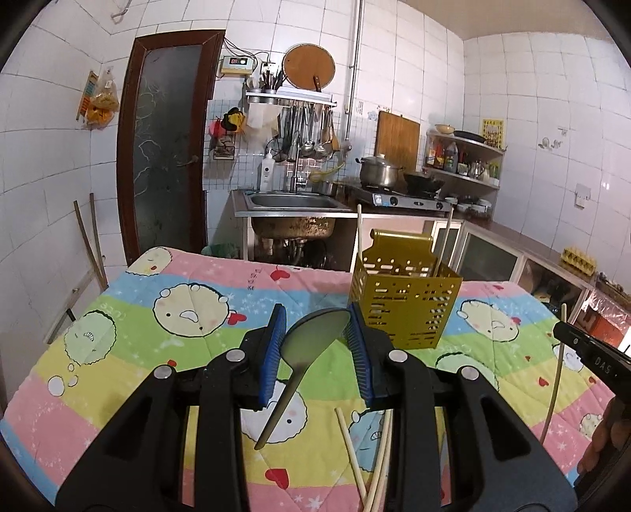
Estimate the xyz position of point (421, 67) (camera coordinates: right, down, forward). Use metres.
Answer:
(0.935, -1.614, 1.540)

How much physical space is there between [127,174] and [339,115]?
4.902 ft

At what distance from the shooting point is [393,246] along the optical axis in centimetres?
36.1

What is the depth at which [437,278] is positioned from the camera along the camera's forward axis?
0.984ft

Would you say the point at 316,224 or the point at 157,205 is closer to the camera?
the point at 316,224

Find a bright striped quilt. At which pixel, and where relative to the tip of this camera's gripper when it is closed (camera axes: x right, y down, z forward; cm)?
(130, 339), offset (-27.0, 9.5, 13.3)

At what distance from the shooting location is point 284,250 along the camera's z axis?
1.605m

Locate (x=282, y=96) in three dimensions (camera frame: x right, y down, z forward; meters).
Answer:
(-0.200, -0.944, 1.271)

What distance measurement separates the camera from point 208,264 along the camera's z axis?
0.504 metres

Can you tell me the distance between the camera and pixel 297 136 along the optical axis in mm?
1405

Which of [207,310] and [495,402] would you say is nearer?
[495,402]

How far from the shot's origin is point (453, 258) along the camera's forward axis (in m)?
1.623

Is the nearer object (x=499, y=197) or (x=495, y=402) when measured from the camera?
(x=495, y=402)

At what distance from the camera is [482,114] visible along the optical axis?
1650mm

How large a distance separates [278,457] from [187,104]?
167.3 cm

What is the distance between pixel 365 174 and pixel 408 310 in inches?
49.05

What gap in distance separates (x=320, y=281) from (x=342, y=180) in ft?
4.262

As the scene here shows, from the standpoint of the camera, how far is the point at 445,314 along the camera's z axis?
0.323 metres
